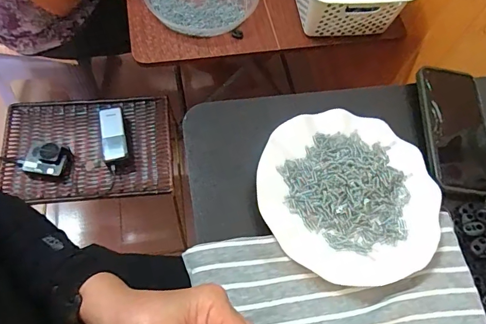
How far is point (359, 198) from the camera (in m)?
0.401
